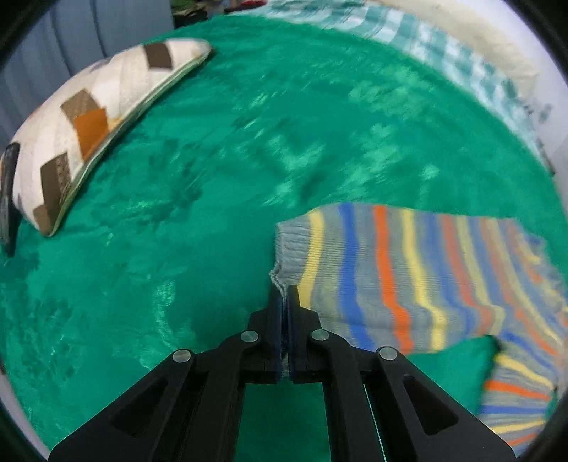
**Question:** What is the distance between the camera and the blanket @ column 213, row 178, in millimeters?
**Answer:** 148mm

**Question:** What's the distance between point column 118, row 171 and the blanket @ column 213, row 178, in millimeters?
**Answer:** 97mm

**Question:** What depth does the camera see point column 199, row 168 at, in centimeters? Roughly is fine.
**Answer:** 15cm

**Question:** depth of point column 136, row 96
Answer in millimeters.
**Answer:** 168mm

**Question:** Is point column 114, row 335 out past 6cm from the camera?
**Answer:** yes

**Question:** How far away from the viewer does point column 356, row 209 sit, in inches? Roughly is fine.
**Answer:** 5in

